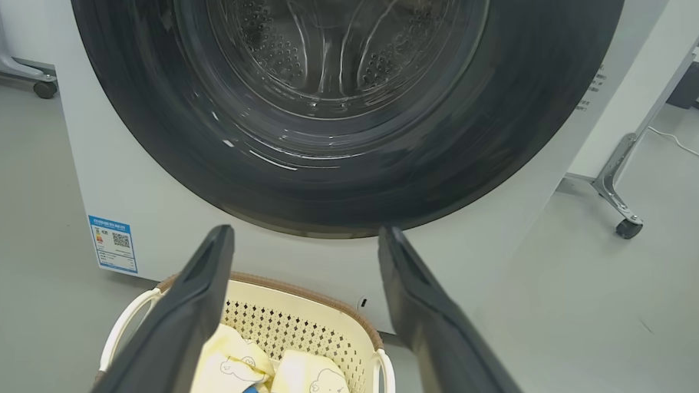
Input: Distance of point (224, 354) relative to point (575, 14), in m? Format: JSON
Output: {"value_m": 0.520}
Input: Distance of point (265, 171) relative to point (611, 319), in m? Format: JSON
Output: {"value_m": 0.785}
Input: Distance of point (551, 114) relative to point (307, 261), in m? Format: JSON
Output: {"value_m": 0.342}
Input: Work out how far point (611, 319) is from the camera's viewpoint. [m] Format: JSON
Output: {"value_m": 0.823}
